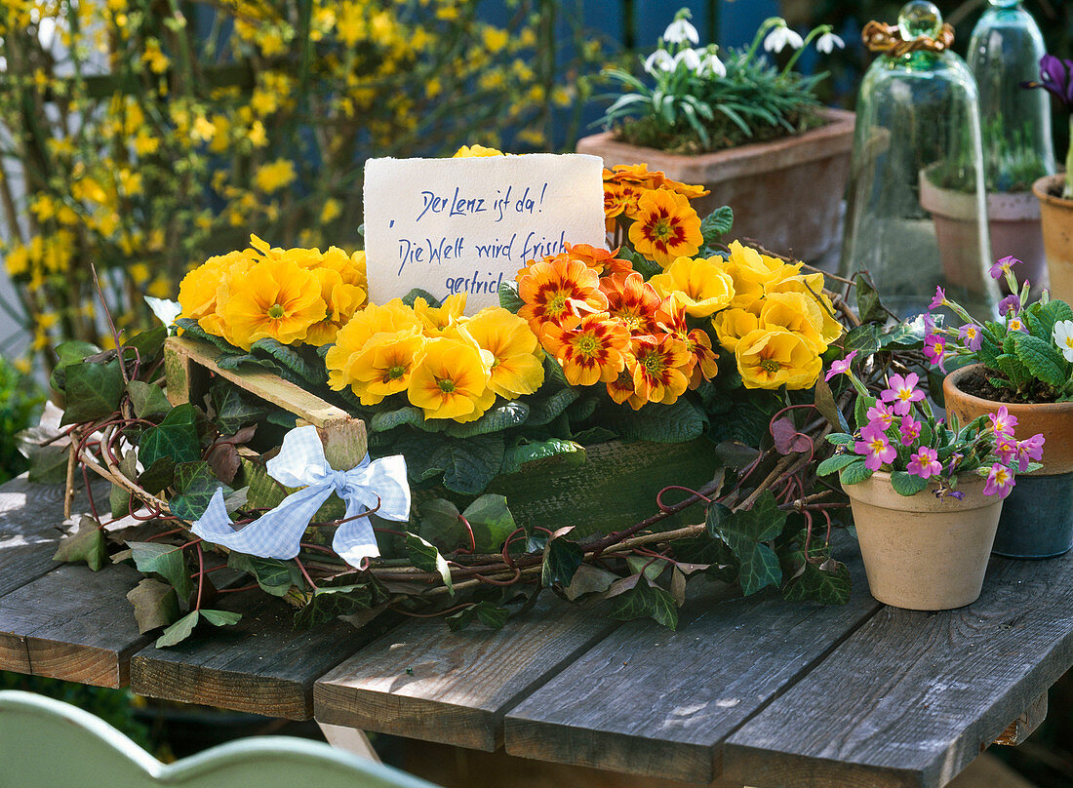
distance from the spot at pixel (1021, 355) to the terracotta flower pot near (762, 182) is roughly 50.2 cm
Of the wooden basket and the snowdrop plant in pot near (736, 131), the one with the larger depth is the snowdrop plant in pot.
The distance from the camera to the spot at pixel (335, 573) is 94.7 cm.
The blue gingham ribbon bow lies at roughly 93.2 cm from the camera.
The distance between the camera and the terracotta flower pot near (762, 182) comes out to 144.9 cm.
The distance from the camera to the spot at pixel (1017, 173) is 141.1 cm.
